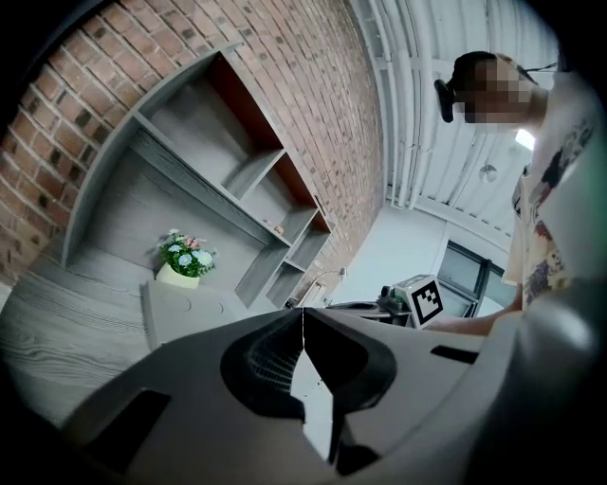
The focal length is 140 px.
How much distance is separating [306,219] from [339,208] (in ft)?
1.81

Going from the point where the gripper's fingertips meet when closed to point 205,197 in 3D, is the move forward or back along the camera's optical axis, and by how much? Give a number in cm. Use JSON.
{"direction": "forward", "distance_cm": 26.1}

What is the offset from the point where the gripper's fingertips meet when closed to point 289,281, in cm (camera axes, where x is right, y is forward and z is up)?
(-8.2, 70.7, -18.7)

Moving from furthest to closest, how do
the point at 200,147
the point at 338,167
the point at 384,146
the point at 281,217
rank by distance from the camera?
the point at 384,146 → the point at 338,167 → the point at 281,217 → the point at 200,147

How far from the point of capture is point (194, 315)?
0.888 feet

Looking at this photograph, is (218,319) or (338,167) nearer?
(218,319)

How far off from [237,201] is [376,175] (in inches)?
63.28

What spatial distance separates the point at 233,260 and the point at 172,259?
268 mm

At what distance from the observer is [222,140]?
1.135 feet

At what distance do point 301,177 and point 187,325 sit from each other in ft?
1.73

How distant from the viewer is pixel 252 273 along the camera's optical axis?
2.054 feet

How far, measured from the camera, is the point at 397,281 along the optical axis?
1.69 metres

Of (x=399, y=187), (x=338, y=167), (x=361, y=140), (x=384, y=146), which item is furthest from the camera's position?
(x=399, y=187)

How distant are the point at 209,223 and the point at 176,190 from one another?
0.15 meters

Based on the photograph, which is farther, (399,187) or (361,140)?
(399,187)

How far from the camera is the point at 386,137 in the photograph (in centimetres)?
121.9

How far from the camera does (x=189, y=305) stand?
0.29m

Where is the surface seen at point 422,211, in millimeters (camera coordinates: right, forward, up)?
(1945, 1903, 473)

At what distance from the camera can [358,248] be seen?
2061 millimetres

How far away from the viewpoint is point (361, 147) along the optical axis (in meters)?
0.96

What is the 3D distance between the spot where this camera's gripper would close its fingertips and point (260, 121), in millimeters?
441

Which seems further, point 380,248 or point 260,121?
point 380,248

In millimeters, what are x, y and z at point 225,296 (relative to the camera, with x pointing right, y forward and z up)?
(-324, 539, -233)

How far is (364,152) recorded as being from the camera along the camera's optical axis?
1026 mm

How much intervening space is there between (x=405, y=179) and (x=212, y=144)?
193.5 cm

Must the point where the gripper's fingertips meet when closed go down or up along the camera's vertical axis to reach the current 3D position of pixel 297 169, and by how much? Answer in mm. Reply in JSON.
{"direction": "up", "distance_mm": 290}

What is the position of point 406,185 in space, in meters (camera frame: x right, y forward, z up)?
(1.313, 1.513, 0.705)
